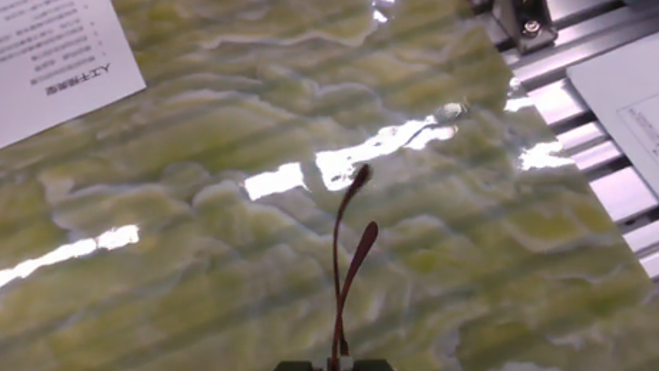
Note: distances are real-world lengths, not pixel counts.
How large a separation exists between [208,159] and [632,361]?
0.961 ft

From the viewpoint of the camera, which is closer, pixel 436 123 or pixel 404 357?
pixel 404 357

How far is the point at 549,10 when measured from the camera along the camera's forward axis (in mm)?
474

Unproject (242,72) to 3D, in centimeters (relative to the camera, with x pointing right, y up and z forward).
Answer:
(-6.5, 8.5, 48.6)

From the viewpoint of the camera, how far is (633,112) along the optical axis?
436 millimetres

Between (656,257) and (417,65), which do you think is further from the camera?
(417,65)

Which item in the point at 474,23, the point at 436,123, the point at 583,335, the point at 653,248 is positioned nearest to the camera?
the point at 583,335

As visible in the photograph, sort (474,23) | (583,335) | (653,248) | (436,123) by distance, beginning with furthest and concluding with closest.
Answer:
1. (474,23)
2. (436,123)
3. (653,248)
4. (583,335)

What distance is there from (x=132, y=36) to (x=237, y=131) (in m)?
0.130

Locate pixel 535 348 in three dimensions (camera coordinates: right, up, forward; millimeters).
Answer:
(117, -93, 365)

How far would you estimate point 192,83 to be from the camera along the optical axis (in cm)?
48.5

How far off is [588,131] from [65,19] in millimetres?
410

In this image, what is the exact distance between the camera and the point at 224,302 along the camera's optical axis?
39.7 centimetres

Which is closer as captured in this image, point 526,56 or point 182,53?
point 526,56

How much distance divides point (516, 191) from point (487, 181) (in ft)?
0.063

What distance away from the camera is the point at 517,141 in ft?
1.422

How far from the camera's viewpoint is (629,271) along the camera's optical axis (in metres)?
0.382

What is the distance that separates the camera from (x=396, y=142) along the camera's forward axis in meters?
0.443

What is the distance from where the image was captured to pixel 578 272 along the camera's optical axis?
0.384 metres

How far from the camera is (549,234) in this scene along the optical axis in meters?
0.398

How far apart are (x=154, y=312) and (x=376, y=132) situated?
7.38 inches

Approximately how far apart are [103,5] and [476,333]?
390 mm

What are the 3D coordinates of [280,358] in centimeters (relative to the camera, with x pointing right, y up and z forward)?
(-2.9, -10.1, 37.7)
